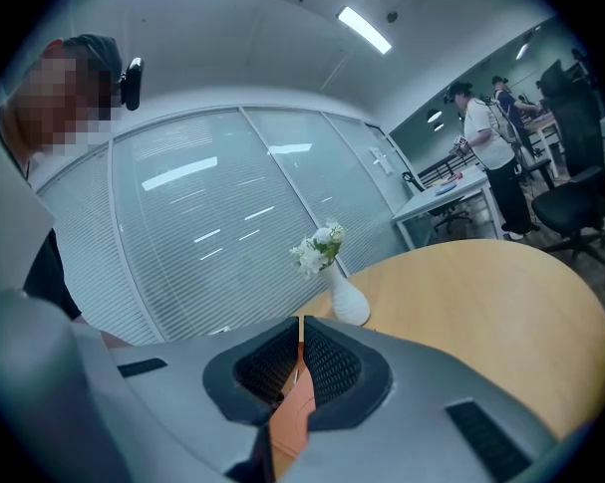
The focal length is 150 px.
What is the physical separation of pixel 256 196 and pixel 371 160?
1.632 metres

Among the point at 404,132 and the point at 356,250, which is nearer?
the point at 356,250

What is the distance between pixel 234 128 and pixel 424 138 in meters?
4.653

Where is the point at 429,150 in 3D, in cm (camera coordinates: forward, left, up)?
(300.6, -342.4, 245.8)

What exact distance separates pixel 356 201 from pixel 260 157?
885 mm

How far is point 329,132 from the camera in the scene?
148.2 centimetres

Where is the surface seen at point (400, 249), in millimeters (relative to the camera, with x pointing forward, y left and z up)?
(1451, -1044, -84)

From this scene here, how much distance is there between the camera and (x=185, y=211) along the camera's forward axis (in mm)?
684

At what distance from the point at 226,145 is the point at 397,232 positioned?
1.785m

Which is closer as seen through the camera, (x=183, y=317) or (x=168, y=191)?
(x=183, y=317)

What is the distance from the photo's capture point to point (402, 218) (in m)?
1.376

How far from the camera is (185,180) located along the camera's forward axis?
715mm

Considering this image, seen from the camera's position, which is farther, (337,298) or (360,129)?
(360,129)

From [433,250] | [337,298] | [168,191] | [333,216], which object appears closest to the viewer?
[337,298]

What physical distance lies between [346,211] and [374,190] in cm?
61.3

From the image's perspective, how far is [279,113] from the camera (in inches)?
48.31

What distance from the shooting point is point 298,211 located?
3.264ft

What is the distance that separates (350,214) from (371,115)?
9.797 ft

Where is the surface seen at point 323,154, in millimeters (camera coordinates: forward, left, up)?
(1296, -197, 814)

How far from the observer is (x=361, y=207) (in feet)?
4.312

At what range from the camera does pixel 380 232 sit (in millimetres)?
1347

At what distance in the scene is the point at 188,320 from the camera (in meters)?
0.566

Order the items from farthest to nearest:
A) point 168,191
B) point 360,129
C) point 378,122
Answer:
1. point 378,122
2. point 360,129
3. point 168,191
